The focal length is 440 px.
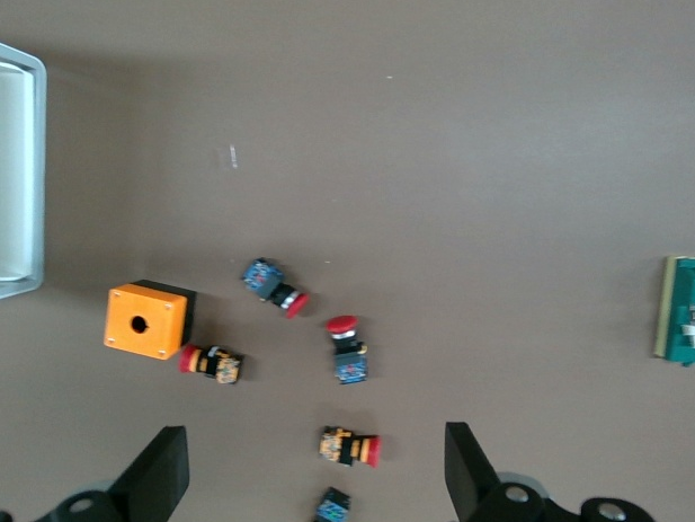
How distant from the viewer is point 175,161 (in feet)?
1.751

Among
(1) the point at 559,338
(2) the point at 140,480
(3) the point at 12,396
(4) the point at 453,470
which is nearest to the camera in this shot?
(2) the point at 140,480

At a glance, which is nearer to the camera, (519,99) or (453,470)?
(453,470)

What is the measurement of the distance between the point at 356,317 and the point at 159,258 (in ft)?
0.858

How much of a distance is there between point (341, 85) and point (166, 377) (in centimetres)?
43.5

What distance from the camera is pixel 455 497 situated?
136 mm

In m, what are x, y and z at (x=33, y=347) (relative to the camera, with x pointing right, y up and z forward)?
(-0.431, -0.119, 0.590)

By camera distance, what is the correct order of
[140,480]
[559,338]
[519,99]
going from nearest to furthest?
[140,480]
[519,99]
[559,338]

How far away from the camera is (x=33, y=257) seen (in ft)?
1.814

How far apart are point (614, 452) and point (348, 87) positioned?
55.1 cm

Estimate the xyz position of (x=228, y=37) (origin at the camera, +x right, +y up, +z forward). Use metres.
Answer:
(-0.138, 0.258, 0.506)

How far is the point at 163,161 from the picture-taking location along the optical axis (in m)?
0.535

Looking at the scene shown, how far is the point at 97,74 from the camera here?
20.72 inches

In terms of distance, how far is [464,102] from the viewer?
19.40 inches

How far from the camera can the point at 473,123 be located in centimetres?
49.5

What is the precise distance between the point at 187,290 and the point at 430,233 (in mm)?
314

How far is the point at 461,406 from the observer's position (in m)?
0.547

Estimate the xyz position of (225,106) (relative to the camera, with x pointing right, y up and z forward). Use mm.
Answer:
(-144, 183, 518)

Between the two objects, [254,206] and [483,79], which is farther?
[254,206]

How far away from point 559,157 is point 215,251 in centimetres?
42.1

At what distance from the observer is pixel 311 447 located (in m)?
0.574

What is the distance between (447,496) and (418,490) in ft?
0.127
